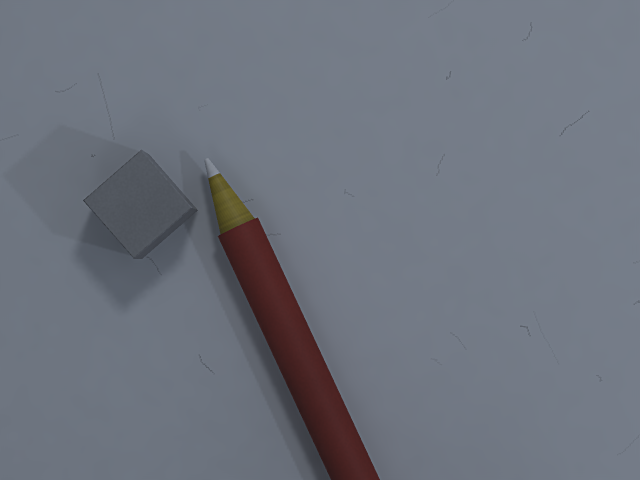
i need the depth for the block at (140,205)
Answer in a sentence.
I'd estimate 47.5 centimeters.

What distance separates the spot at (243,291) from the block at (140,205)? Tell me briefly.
~4.3 centimeters

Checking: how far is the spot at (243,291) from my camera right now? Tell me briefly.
49.0 centimeters.

